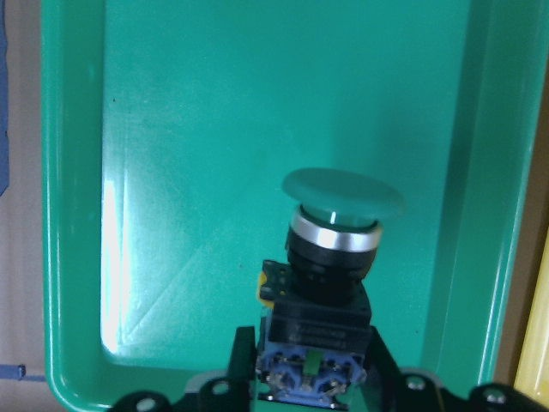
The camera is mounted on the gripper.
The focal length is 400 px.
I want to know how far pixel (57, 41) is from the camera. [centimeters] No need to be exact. 20 centimeters
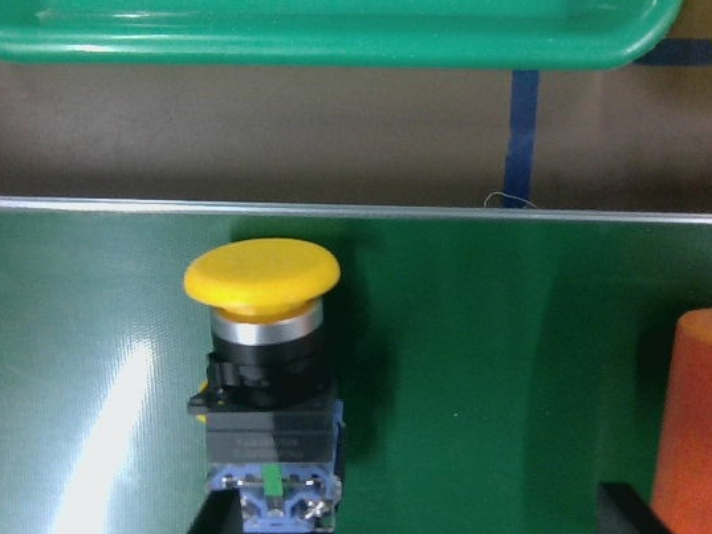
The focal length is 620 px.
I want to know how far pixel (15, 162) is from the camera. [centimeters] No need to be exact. 24 centimeters
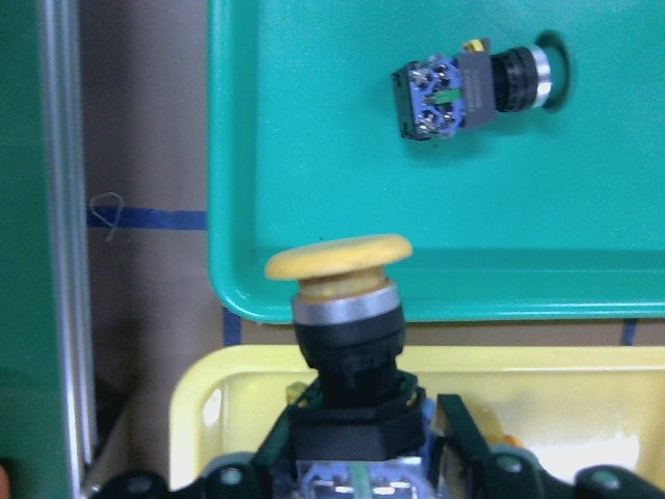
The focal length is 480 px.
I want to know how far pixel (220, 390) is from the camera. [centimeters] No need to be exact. 26 centimeters
